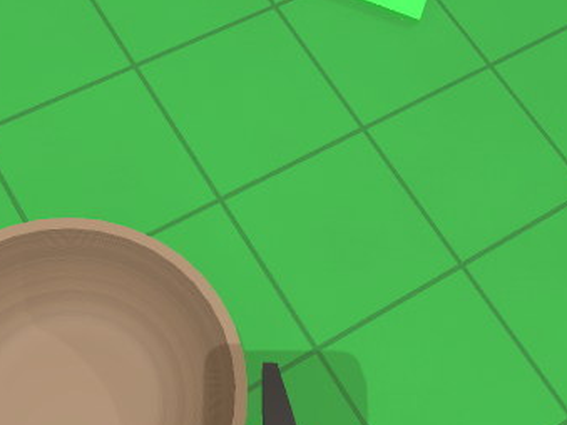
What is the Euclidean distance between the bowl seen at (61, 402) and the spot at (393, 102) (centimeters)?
13.9
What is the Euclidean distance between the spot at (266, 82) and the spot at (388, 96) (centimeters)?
4.0
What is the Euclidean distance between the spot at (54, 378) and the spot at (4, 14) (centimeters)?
12.0
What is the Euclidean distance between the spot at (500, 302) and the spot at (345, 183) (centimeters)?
5.8
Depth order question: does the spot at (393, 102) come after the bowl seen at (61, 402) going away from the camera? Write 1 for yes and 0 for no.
1
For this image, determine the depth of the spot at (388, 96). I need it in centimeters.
27.1
